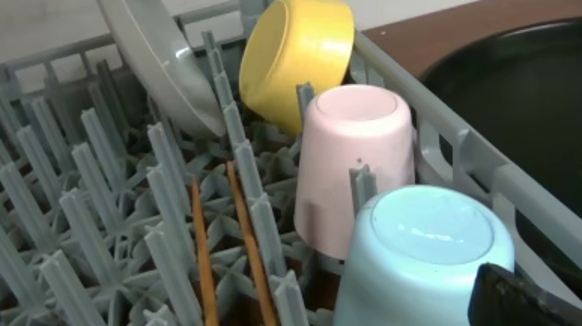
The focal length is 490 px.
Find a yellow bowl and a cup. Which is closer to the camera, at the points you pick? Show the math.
Yellow bowl: at (301, 38), depth ≈ 35.4 cm
Cup: at (358, 134), depth ≈ 25.3 cm
Comparison: 25.3 < 35.4
Closer: cup
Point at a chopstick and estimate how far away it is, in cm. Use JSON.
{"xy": [208, 287], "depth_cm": 29.1}
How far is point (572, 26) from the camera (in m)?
0.477
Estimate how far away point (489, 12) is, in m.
0.585
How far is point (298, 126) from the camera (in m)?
0.393
